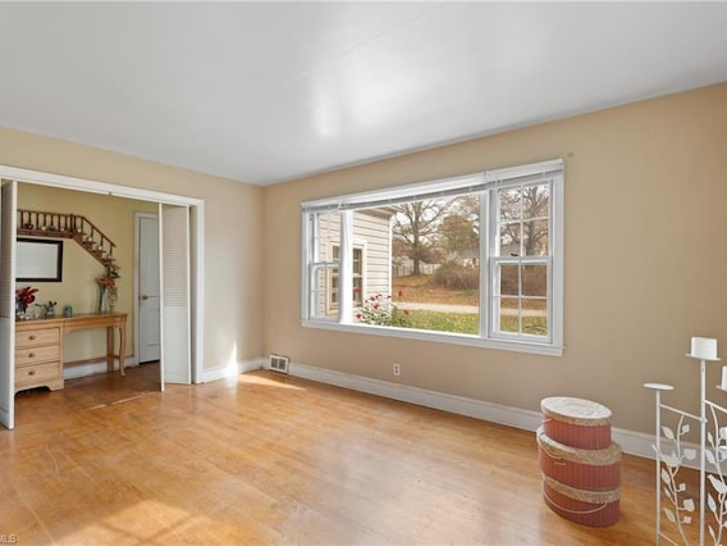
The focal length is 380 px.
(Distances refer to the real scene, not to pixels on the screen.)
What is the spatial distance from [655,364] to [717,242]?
926 mm

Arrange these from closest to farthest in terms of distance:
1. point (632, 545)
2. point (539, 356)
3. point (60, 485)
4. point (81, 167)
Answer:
point (632, 545), point (60, 485), point (539, 356), point (81, 167)

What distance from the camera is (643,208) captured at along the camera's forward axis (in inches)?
110

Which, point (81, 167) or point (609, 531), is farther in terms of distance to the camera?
point (81, 167)

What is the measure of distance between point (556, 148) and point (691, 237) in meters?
1.18

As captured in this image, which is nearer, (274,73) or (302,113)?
(274,73)

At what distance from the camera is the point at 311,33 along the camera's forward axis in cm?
208

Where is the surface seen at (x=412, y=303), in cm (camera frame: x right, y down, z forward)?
(61, 37, 468)

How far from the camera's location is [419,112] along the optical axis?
3.06m

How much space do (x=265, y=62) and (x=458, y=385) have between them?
10.3 ft

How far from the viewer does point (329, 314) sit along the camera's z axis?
497 cm

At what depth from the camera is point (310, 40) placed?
83.9 inches

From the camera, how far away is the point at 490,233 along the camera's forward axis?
349 cm

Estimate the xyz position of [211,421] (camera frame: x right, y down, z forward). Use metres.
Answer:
(-1.41, 1.37, 3.59)

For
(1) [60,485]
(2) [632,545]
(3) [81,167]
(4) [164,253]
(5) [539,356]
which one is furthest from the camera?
(4) [164,253]

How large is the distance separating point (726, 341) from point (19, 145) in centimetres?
578

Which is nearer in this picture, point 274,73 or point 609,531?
point 609,531

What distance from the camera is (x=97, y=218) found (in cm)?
535

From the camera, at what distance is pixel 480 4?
1835mm

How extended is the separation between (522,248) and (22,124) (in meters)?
4.49

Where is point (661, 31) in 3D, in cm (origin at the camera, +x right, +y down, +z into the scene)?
(160, -129, 202)

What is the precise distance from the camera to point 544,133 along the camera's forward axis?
3213 mm

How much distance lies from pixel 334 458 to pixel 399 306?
218 centimetres
